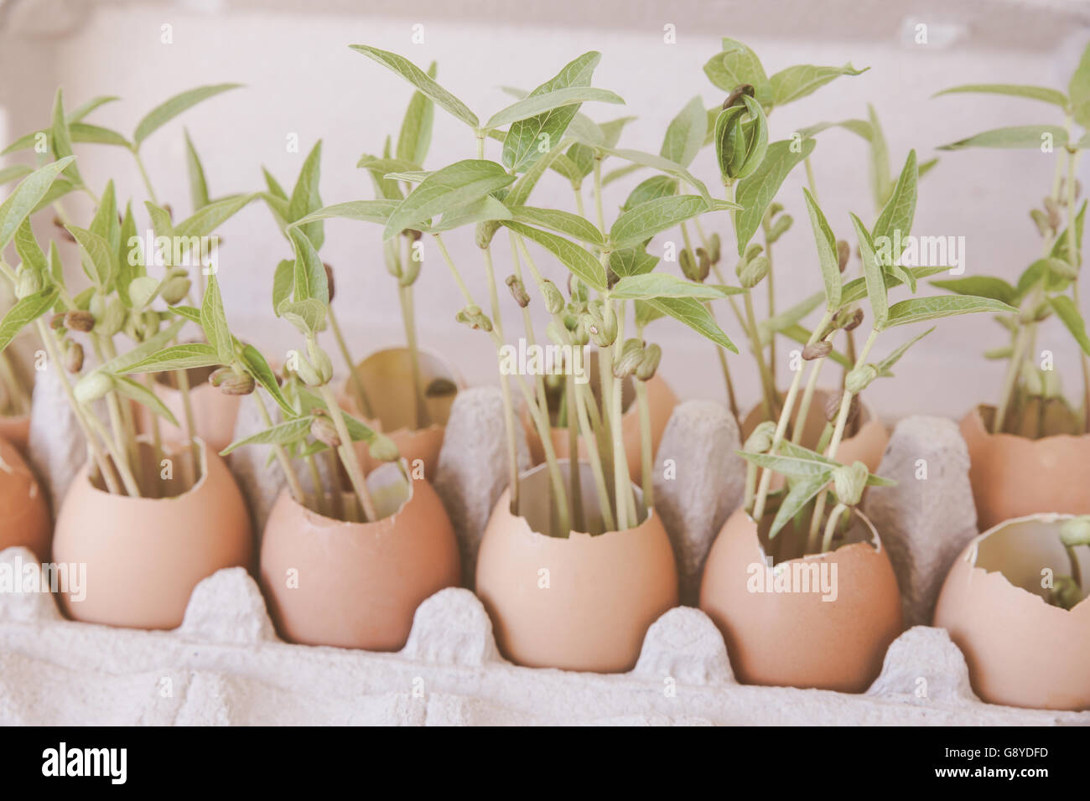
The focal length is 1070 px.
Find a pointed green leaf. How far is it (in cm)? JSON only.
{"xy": [941, 308], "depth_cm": 21.6}
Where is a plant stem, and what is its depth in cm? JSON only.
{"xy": [76, 409], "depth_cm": 25.4}
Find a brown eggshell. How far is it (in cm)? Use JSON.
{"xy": [577, 586], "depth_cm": 25.7}
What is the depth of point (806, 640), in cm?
25.7
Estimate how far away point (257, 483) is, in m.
0.305
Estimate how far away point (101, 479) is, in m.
0.285
